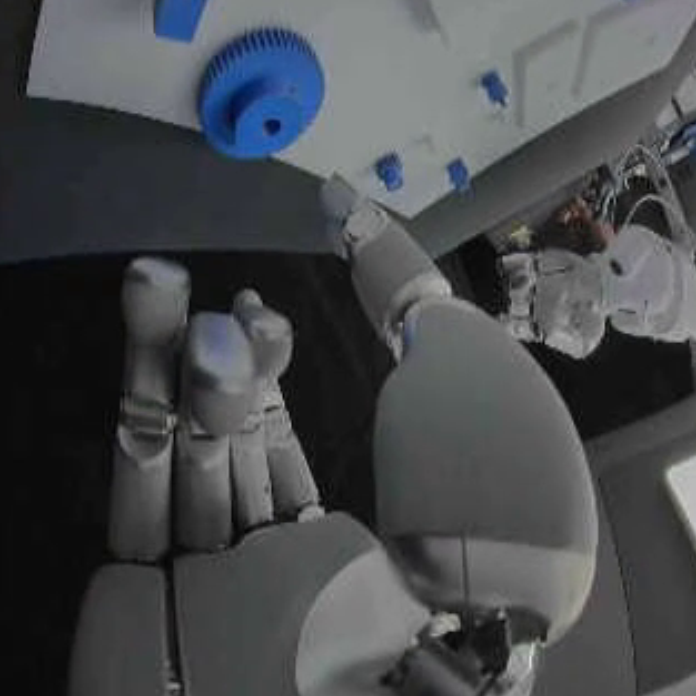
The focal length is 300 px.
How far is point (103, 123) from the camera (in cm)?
10.7
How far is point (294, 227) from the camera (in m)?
0.302
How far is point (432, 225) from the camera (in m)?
0.478
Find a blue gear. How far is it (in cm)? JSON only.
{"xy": [265, 87], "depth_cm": 10.6}
